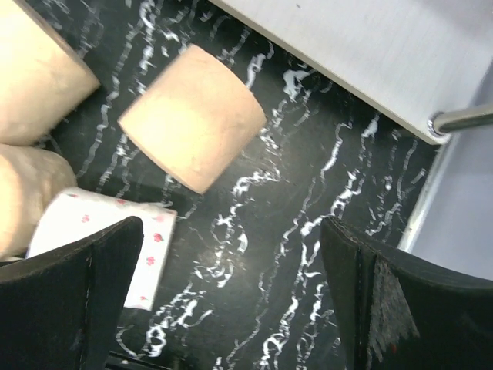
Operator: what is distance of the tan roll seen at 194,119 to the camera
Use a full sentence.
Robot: The distance between the lens and the tan roll seen at 194,119 is 27.9 centimeters.
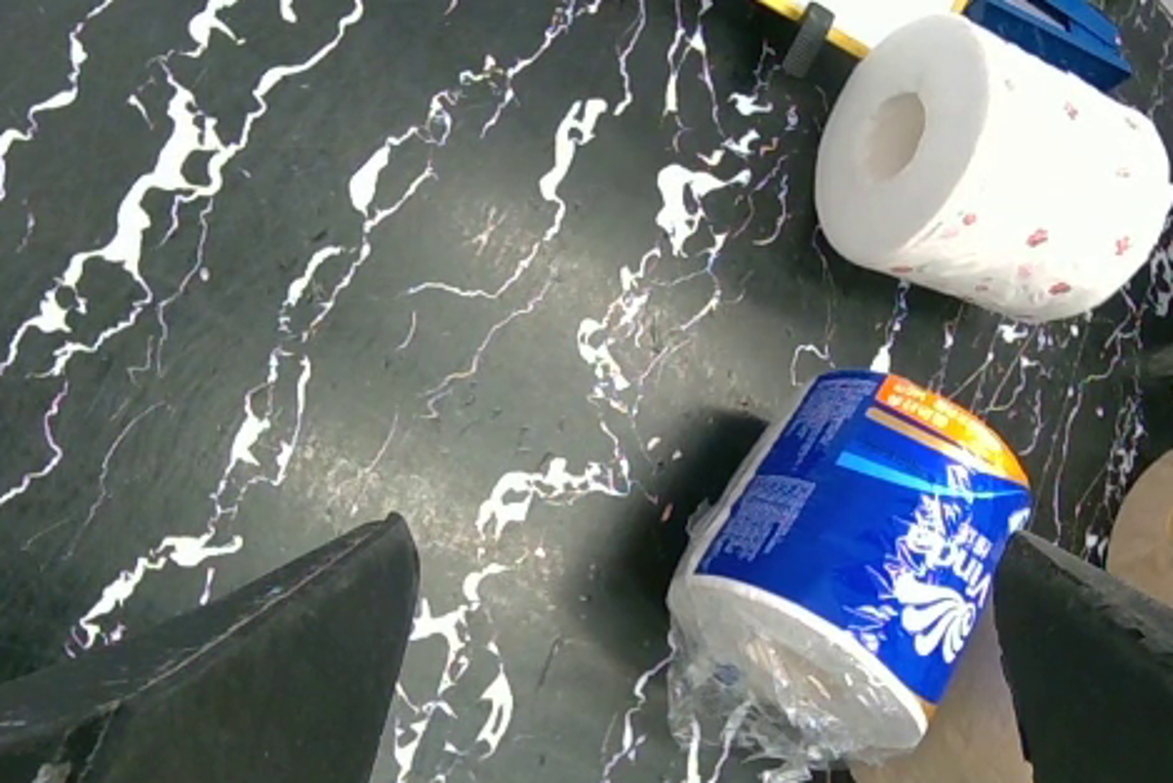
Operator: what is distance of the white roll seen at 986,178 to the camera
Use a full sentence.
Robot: The distance between the lens and the white roll seen at 986,178 is 37.8 centimeters.
